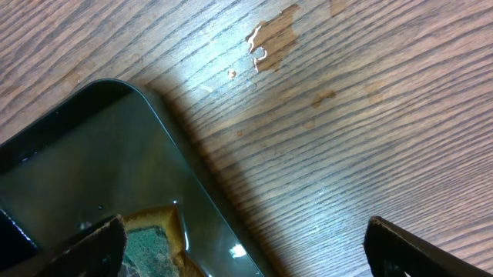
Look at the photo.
Q1. Which side of centre would the black tray @ column 77, row 146 appear on in a copy of this photo wrongly mirrored left-to-right once, right or left?
A1. Right.

Q2. Does dragging the black tray @ column 77, row 146 rightward take it away from the middle of the image?
A2. No.

